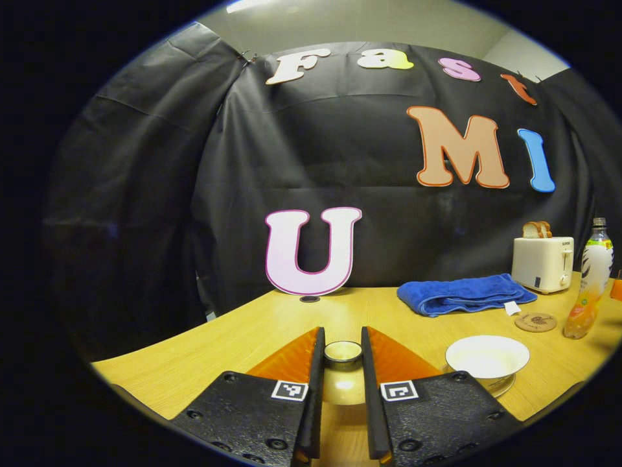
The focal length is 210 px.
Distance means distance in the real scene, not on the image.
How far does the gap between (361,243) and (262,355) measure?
513 millimetres

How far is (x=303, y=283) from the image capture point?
2.042 feet

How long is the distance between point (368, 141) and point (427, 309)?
60.3 centimetres

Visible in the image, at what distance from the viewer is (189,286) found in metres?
0.65

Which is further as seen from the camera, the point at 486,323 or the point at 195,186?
the point at 195,186

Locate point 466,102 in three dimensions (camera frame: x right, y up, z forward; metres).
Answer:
(0.577, 0.610, 0.485)

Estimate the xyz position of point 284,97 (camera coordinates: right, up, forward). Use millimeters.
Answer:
(-144, 664, 719)

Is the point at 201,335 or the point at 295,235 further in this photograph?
the point at 295,235

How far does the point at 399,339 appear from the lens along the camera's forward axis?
0.28 m

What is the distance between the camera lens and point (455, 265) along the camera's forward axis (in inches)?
22.52

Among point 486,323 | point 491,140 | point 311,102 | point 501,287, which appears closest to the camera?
point 486,323

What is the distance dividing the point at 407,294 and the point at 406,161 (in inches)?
18.29

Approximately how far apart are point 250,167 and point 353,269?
1.893 feet

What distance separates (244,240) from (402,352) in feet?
2.21

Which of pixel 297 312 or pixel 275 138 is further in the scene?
pixel 275 138

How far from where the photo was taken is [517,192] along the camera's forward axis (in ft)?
1.52

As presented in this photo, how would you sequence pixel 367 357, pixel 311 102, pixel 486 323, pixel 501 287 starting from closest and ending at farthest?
pixel 367 357 → pixel 486 323 → pixel 501 287 → pixel 311 102

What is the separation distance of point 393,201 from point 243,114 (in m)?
0.77

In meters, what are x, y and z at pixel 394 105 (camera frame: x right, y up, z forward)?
(0.276, 0.529, 0.567)

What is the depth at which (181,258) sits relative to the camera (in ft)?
2.10

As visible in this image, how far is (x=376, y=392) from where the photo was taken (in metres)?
0.06

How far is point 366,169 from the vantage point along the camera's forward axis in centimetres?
63.8

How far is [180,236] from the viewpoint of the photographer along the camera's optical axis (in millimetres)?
642
